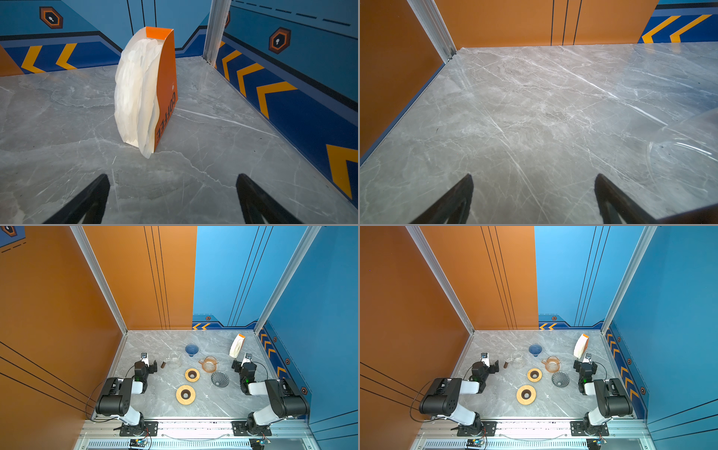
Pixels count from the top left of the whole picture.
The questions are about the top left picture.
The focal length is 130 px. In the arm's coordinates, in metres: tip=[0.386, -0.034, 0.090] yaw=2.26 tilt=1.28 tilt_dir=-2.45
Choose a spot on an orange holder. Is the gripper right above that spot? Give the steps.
Orange holder: at (166, 87)
Spot straight below the gripper: (172, 206)
Gap right in the picture: about -0.011 m
Gap up in the picture: about 0.130 m
Picture right, in the arm's axes = (cos(yaw), sin(yaw)) = (cos(2.26), sin(2.26)) = (-0.636, 0.772)
Picture up, in the arm's axes = (-sin(yaw), cos(yaw)) = (-0.772, -0.636)
Move = gap right * picture right + gap up * picture up = -0.011 * (-0.636, 0.772) + 0.130 * (-0.772, -0.636) = (-0.093, -0.091) m
New position = tip + move = (0.386, -0.034) + (-0.093, -0.091) = (0.293, -0.125) m
Length of the move = sqrt((-0.093)^2 + (-0.091)^2) = 0.130 m
Lined up (within 0.02 m)? 0.130 >= 0.02, so no
